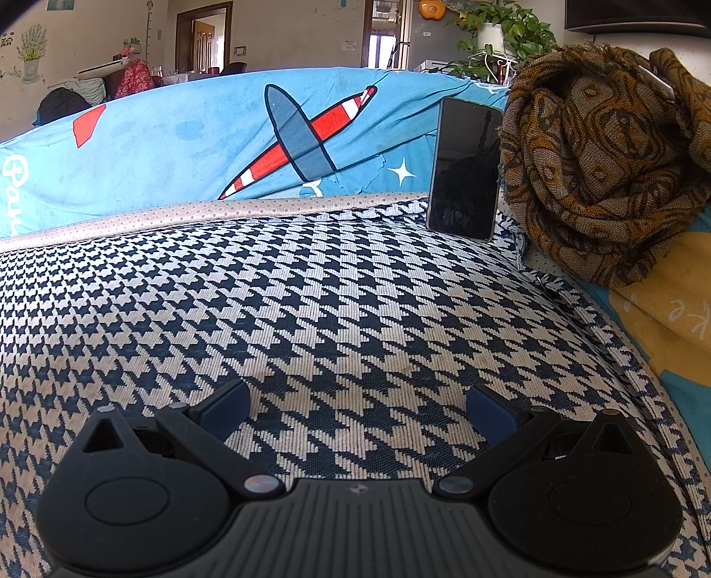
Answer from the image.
Query: Of the two, the point at (499, 410) and the point at (585, 335), which one is farther back? Return JSON.
Result: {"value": "point at (585, 335)"}
Query: Does the point at (326, 333) fall at a range of less than 250 mm from the camera? Return JSON.
Result: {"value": true}
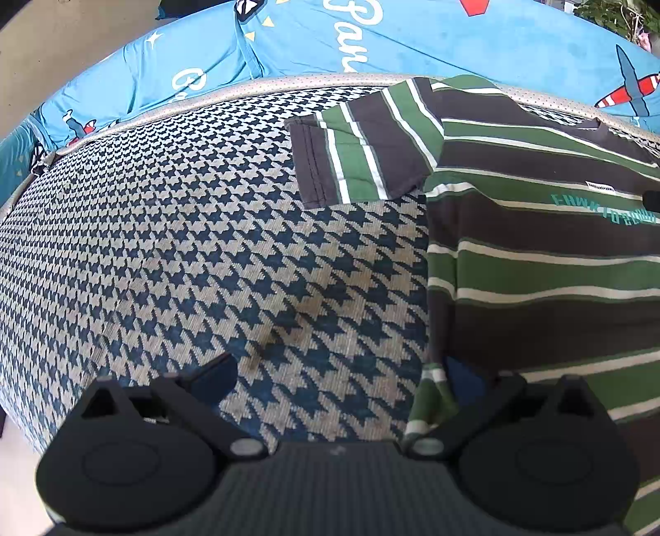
Query: Of the two, the point at (113, 112) and the point at (196, 167), which one is farther back? Return JSON.
Result: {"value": "point at (113, 112)"}
Query: Does the point at (481, 62) fall at a range of less than 200 mm from the camera? Return JSON.
Result: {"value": false}
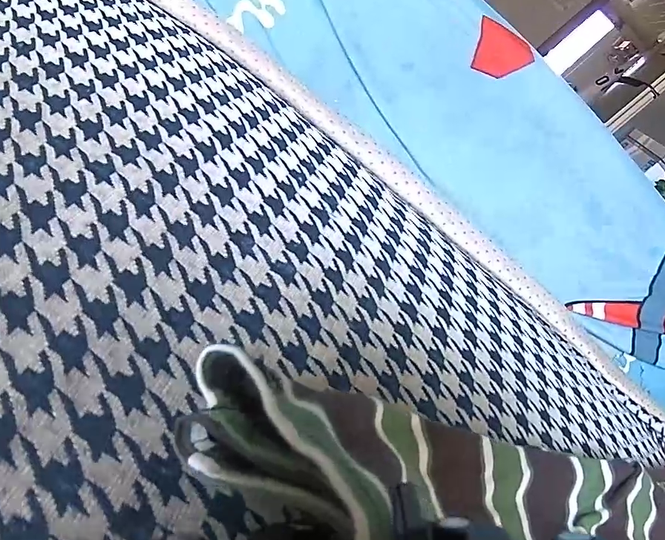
Query: Of the two, the point at (218, 505) and the point at (367, 11), which one is farther back? Return JSON.
Result: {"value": "point at (367, 11)"}
Query: Does the point at (24, 384) fall at a range of less than 300 mm from the camera? Return JSON.
Result: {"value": true}
